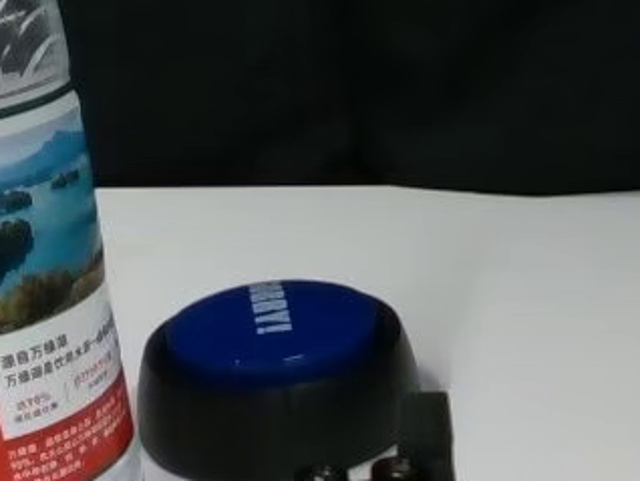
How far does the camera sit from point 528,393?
1.261 ft

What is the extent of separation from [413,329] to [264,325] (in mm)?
94

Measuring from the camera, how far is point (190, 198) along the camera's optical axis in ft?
2.057

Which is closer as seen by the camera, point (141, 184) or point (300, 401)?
point (300, 401)

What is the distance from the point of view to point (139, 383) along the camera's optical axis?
1.221ft

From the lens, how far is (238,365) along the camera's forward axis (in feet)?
1.136

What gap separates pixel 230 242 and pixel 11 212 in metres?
0.301

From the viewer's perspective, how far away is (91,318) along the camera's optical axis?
28.0cm

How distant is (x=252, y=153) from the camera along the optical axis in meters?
0.639

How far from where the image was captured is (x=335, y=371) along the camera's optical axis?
346 millimetres

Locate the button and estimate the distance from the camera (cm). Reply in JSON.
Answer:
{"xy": [280, 377], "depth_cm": 34.2}

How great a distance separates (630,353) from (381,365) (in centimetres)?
9.8

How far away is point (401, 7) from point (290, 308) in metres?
0.244

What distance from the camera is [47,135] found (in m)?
0.261

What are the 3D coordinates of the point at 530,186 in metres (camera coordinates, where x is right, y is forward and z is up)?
(0.100, 0.576, 0.026)

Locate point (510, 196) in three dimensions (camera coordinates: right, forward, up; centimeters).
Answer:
(9.1, 57.9, 2.1)

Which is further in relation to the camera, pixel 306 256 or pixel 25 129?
pixel 306 256
